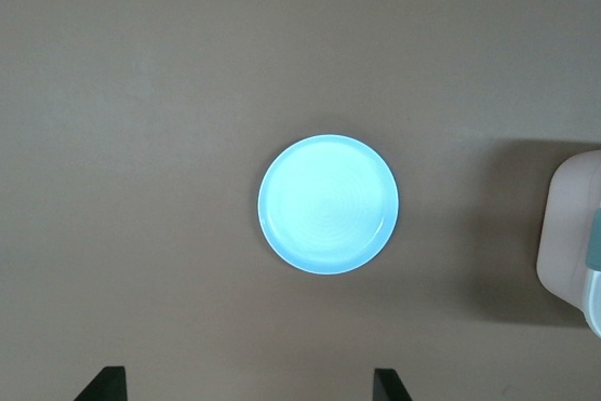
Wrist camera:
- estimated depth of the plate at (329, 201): 22.3 in
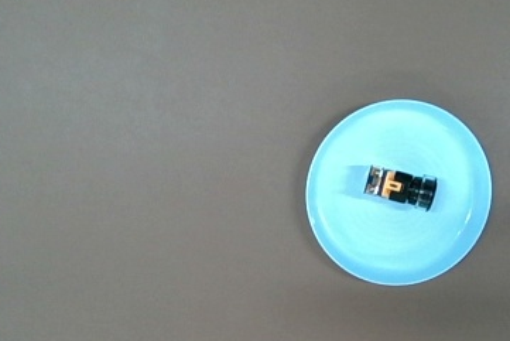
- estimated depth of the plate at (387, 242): 22.4 in
